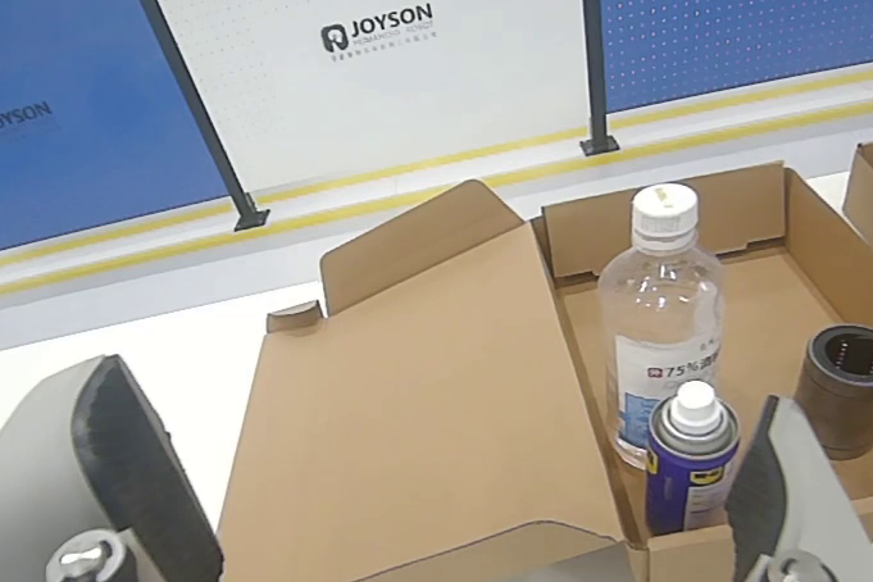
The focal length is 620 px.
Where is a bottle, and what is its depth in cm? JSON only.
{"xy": [658, 294], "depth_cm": 30.8}
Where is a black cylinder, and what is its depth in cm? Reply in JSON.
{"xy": [851, 373], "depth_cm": 36.0}
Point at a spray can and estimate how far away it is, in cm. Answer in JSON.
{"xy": [692, 430], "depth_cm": 29.3}
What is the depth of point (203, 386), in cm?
55.3
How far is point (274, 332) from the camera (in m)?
0.579
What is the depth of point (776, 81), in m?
2.348
